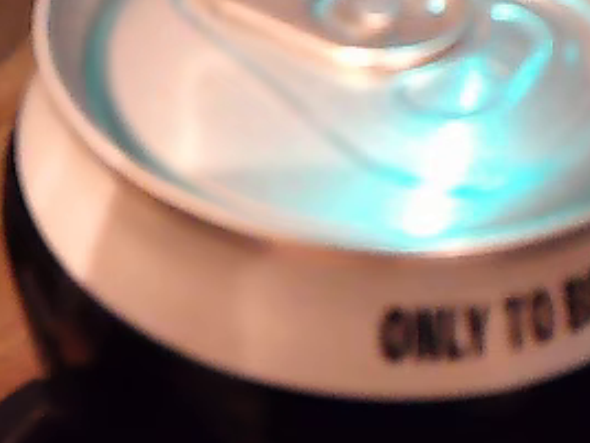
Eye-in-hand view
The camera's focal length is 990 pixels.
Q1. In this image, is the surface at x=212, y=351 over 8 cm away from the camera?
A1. Nope

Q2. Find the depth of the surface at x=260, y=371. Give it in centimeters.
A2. 6.5 cm

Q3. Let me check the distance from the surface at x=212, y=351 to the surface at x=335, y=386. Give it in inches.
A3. 0.3 in

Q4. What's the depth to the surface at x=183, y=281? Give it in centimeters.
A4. 6.5 cm

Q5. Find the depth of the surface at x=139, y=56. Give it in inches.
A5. 2.9 in

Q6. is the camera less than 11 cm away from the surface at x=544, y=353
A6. Yep

